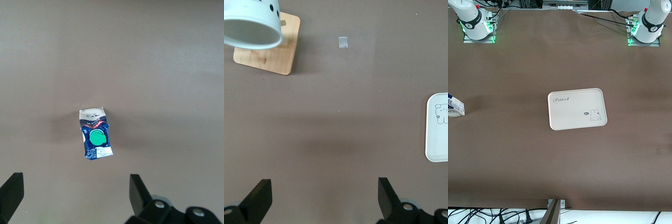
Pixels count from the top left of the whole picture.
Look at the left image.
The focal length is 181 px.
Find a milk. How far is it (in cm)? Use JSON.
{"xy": [95, 134], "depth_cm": 38.1}
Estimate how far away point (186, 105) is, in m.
0.57
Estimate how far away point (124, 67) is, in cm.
54.0
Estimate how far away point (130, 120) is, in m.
0.58
